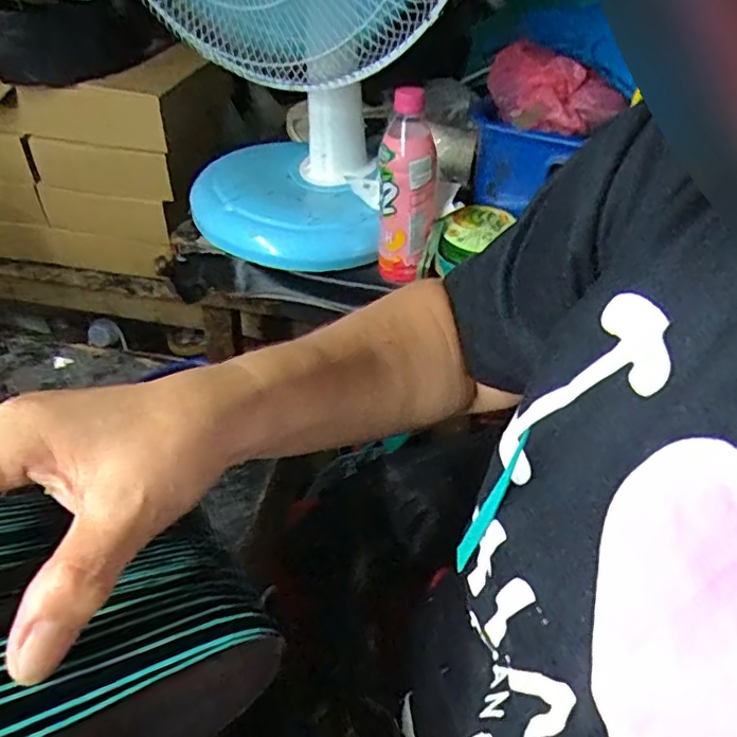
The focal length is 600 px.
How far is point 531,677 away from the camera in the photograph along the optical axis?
24.5cm

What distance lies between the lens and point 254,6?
0.534 meters

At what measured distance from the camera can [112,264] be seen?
3.272 ft

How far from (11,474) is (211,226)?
0.572m

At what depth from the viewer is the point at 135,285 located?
1025 millimetres

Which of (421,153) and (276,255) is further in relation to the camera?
(276,255)

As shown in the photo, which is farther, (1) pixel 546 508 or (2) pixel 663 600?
(1) pixel 546 508

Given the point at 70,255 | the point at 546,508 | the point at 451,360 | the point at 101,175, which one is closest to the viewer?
the point at 546,508

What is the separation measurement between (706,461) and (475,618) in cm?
16.3

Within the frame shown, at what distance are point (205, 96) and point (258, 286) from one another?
16.12 inches

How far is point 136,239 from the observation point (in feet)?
3.152

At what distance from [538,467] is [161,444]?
143mm

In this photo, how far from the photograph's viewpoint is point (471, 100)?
33.63 inches

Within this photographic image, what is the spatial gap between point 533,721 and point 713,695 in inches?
3.63

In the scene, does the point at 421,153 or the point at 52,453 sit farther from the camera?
the point at 421,153

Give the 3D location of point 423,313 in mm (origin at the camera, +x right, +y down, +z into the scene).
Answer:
(32, -32, 352)

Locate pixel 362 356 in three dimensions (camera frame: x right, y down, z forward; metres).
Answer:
(-0.003, -0.006, 0.305)

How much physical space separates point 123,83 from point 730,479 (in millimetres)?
864

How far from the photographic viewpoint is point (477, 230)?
2.243 ft

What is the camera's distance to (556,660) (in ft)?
0.742

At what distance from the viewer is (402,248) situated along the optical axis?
0.672 meters

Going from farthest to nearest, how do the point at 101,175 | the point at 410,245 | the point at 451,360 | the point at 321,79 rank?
the point at 101,175 > the point at 410,245 > the point at 321,79 > the point at 451,360

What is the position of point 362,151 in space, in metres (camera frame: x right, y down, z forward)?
(-0.008, -0.284, 0.784)
